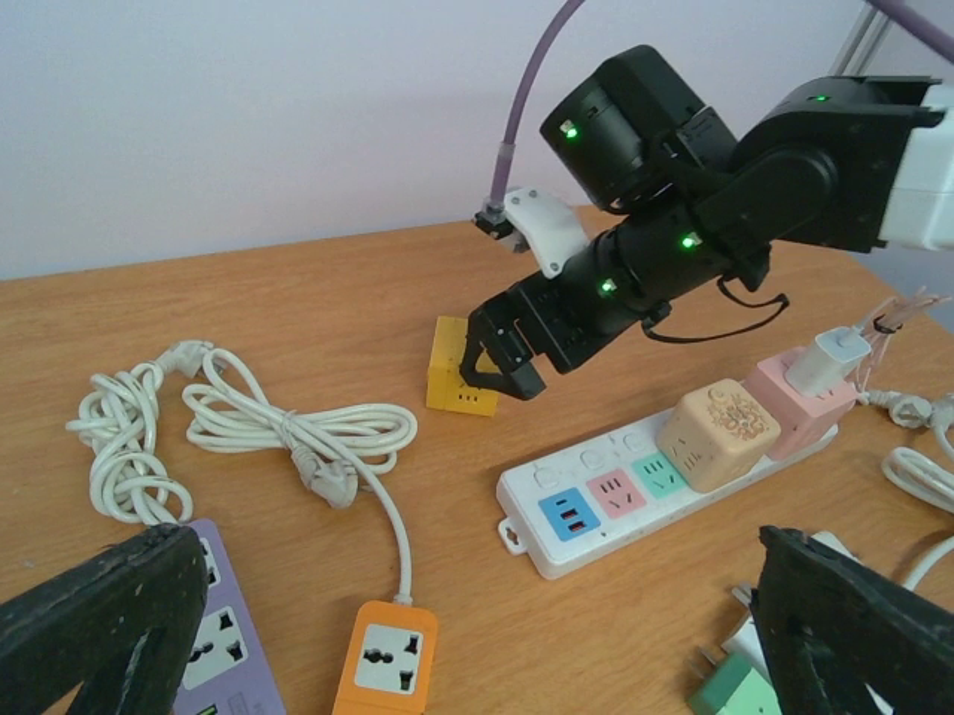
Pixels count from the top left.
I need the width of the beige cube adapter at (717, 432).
75 mm
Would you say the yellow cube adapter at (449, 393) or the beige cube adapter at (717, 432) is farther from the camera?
the yellow cube adapter
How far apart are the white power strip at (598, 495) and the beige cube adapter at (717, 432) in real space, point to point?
94 mm
